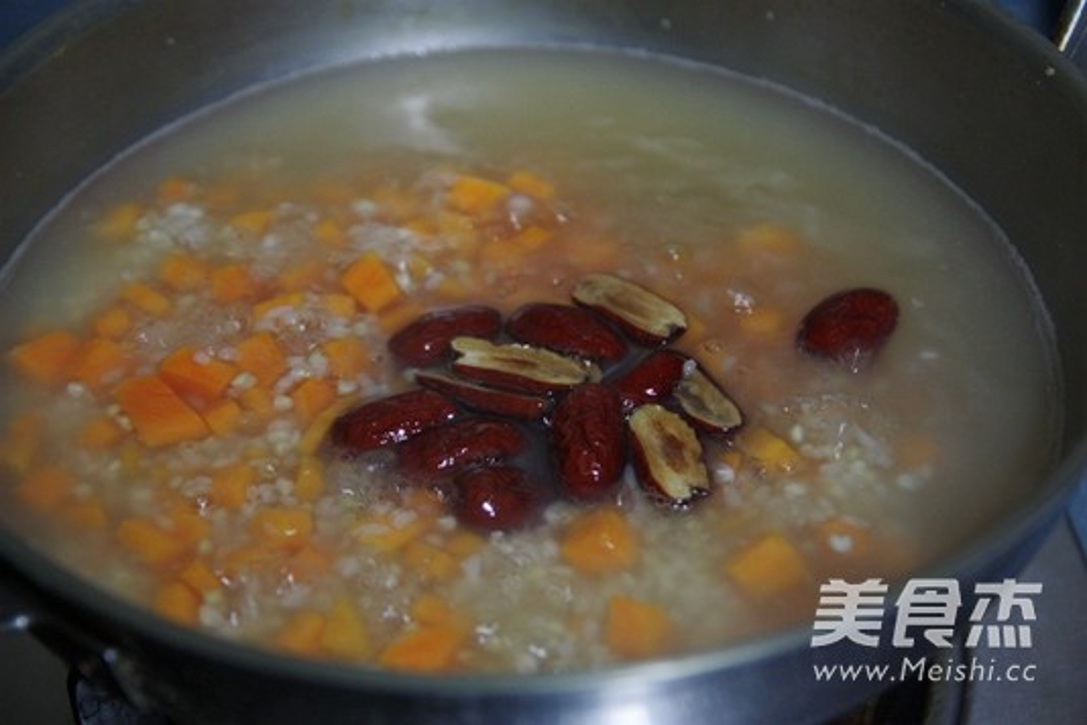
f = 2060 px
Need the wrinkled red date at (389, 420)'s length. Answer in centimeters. 3.0
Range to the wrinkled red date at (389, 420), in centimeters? 49.3
